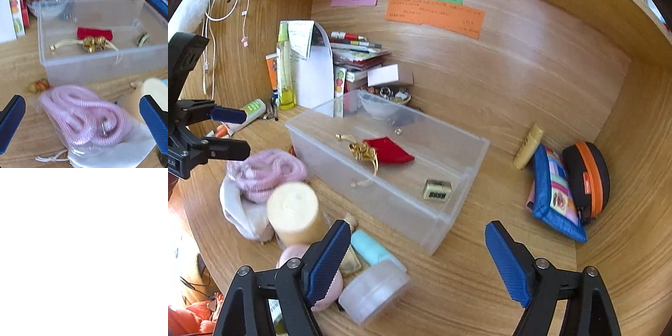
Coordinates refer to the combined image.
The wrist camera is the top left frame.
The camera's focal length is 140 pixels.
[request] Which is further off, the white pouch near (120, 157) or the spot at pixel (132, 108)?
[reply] The spot at pixel (132, 108).
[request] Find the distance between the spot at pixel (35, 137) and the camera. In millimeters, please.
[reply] 183 mm.
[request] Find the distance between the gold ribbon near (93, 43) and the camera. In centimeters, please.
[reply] 25.4 cm.
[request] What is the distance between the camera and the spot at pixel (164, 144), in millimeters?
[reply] 70 mm.
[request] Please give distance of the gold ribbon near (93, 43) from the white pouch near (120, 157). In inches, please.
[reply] 7.8 in.
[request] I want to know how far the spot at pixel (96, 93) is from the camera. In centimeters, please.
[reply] 23.3 cm.
